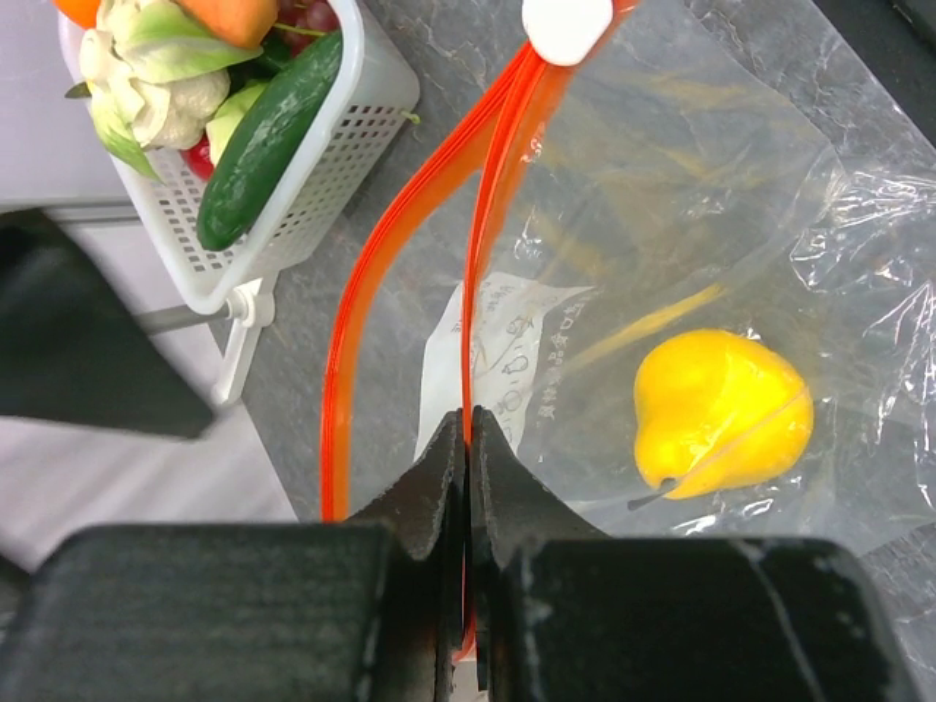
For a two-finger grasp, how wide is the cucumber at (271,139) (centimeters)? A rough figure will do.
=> Roughly 4 centimeters.
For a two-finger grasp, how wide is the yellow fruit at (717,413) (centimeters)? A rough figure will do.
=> Roughly 7 centimeters.
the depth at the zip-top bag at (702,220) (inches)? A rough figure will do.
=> Roughly 12 inches.
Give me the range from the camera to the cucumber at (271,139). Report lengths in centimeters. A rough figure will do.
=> Roughly 35 centimeters.
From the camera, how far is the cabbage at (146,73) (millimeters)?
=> Roughly 370 millimeters.
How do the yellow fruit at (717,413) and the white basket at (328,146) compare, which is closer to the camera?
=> The yellow fruit.
